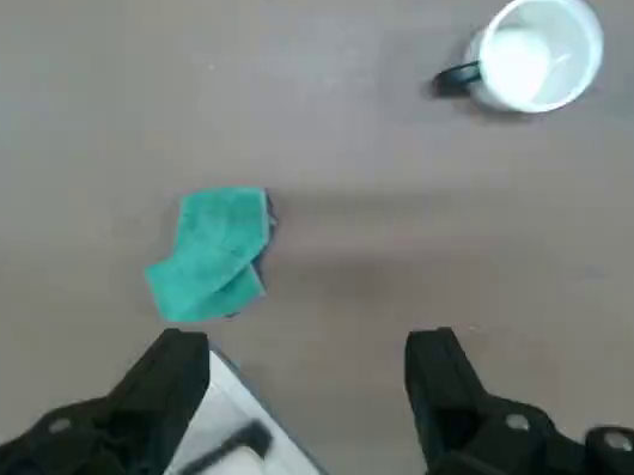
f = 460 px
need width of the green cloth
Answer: About 100 millimeters, judging by the image.
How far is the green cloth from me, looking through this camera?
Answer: 450 millimeters.
